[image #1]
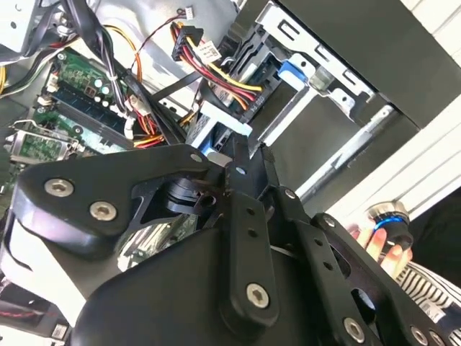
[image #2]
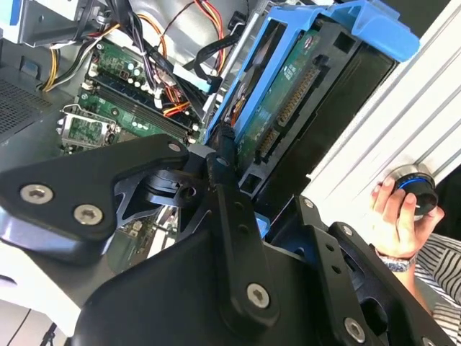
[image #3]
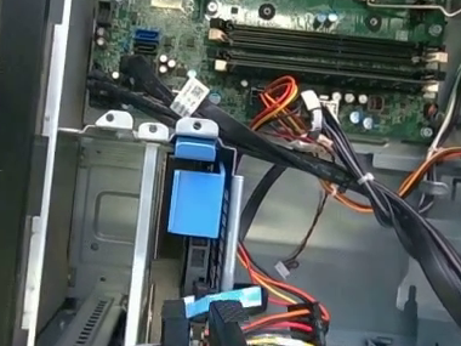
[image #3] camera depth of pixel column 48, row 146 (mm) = 182
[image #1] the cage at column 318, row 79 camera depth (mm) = 178
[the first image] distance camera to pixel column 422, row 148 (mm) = 384
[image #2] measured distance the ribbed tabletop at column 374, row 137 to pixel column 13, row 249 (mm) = 448
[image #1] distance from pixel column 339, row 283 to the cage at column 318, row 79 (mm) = 137
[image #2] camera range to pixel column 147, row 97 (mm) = 363
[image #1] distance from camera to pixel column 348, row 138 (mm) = 189
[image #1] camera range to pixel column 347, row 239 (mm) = 111
